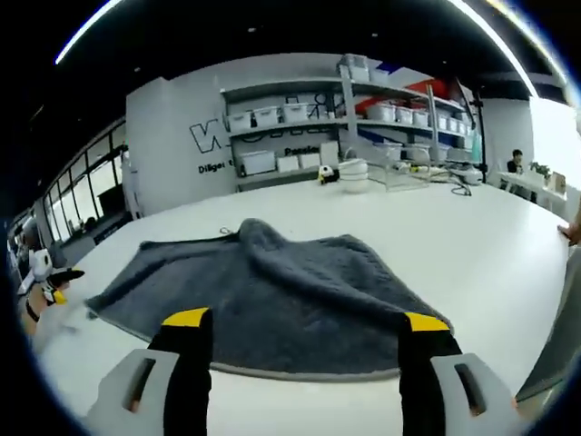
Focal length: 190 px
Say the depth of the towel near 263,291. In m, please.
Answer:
0.28 m.
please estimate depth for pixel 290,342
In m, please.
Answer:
0.19 m.
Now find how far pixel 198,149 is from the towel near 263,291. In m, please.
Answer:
2.73 m.
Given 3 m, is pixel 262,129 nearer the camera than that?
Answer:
Yes.
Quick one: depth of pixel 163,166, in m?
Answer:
2.16 m.
